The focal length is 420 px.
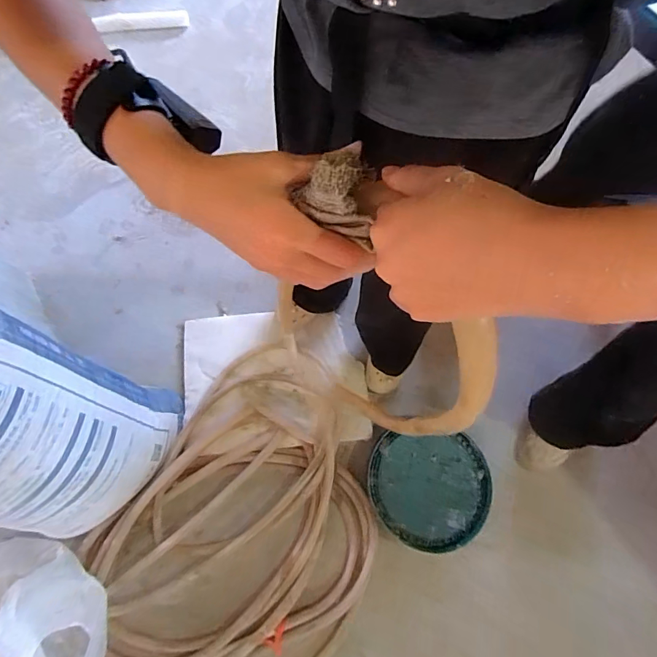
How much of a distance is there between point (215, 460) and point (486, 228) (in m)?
1.037

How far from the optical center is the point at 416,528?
1.048 metres

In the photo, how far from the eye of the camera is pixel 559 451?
111.1 centimetres

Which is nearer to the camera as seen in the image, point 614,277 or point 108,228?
point 614,277

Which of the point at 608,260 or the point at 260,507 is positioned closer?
the point at 608,260

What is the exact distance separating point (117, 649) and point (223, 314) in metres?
0.803

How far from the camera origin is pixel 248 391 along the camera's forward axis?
1.147 meters

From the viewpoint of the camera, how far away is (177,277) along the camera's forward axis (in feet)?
4.007

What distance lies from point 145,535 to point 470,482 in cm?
80.8

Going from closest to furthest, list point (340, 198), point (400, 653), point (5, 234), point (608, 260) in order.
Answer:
point (608, 260), point (340, 198), point (400, 653), point (5, 234)

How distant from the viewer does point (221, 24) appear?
1397mm

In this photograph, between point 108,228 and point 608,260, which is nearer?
point 608,260

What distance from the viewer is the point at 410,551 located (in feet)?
3.503

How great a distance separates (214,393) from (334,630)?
61.6cm

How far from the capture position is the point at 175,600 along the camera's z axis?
1.026 meters

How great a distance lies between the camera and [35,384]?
719 millimetres

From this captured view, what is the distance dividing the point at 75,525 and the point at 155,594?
270mm

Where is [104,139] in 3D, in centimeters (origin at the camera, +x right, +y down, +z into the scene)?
(-14.2, -12.0, 25.0)

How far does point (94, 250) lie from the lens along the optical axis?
3.942 feet

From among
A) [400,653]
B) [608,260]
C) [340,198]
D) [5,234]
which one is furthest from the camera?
[5,234]

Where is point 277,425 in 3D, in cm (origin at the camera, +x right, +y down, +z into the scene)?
(-13.4, 24.4, 111.3)

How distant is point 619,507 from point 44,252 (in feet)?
5.770

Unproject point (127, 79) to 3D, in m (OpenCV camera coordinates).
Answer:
(-0.125, -0.155, 0.243)
